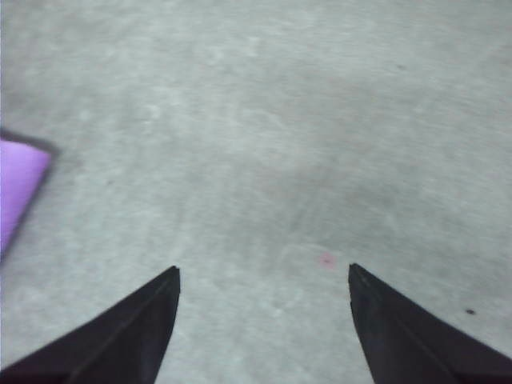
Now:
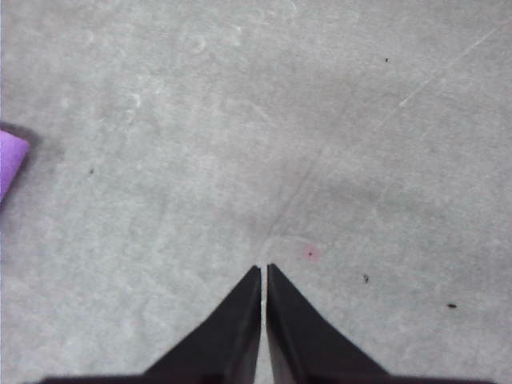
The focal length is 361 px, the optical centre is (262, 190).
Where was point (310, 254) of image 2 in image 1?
[326, 261]
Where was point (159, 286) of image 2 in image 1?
hidden
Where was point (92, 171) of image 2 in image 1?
[111, 182]
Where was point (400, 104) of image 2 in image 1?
[415, 110]
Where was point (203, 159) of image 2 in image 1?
[219, 168]
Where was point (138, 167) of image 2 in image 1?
[156, 177]
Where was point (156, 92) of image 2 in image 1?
[173, 103]
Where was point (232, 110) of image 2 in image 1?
[247, 119]
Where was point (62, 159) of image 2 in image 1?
[82, 171]
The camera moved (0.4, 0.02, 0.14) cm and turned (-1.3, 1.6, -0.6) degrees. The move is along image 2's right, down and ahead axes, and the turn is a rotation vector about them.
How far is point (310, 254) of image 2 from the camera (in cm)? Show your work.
In image 1: (326, 261)
Lens distortion: small
Corrected for the turn = (326, 261) rotated by (1.3, -1.6, 0.6) degrees = (315, 253)
Disparity in x = 315 − 310 = 5 px, too small to triangulate
Estimated depth ≈ 23.1 cm
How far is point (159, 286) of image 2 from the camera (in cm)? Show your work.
In image 1: hidden, so can't triangulate
Estimated depth ≈ 23.1 cm
